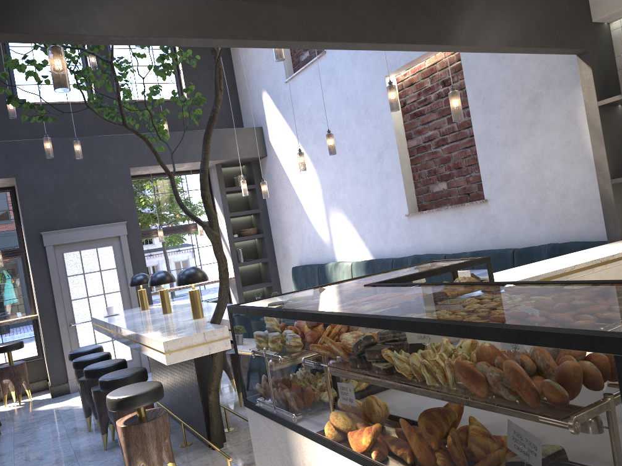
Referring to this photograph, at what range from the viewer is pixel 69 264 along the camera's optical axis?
24.9ft

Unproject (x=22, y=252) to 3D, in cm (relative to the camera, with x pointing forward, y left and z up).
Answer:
(801, 420, -29)

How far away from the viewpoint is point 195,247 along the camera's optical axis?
9.25m

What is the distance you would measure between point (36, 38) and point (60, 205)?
5.93 metres

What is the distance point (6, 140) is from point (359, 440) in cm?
737

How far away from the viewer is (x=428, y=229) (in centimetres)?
600

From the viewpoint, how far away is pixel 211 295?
9.31m

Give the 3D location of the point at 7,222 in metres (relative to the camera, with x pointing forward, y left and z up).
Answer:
(7.95, 4.39, 0.16)

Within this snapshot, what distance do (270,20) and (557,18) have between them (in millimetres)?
2167

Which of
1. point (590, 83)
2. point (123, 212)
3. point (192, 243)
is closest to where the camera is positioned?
point (590, 83)

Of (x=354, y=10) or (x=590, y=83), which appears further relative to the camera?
(x=590, y=83)

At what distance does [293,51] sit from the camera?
27.1ft

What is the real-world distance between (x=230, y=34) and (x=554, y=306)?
1.95 meters

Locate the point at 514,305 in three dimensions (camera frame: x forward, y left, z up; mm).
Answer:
(1296, -480, -172)

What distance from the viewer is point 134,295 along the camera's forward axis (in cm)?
793

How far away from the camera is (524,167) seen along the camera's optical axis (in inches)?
189

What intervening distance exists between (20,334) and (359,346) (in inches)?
306

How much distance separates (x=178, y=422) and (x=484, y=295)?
4.42m

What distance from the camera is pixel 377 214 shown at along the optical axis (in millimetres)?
6755

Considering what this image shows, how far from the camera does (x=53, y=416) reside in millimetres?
6357

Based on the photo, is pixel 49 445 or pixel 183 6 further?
pixel 49 445

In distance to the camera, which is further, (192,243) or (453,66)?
(192,243)

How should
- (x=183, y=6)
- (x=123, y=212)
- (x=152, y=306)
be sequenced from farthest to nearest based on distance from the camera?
(x=123, y=212)
(x=152, y=306)
(x=183, y=6)
